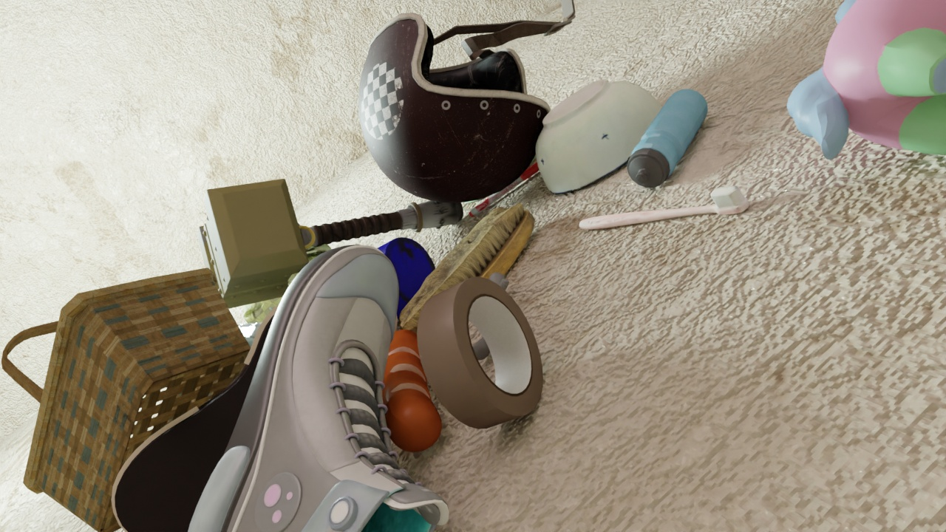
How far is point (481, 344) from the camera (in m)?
0.553
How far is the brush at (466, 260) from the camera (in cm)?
66.5
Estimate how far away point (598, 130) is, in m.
0.717
